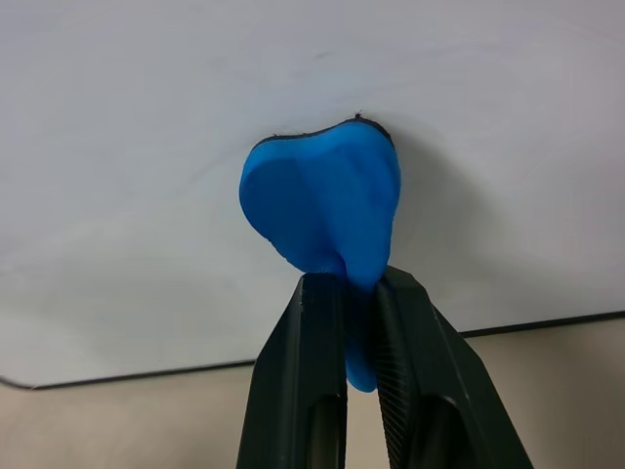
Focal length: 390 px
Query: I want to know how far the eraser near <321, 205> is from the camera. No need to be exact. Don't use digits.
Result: three inches
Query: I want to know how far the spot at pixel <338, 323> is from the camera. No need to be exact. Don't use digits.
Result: three inches
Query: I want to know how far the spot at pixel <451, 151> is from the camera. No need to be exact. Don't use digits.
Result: three inches
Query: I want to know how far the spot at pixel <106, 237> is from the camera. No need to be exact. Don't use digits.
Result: four inches
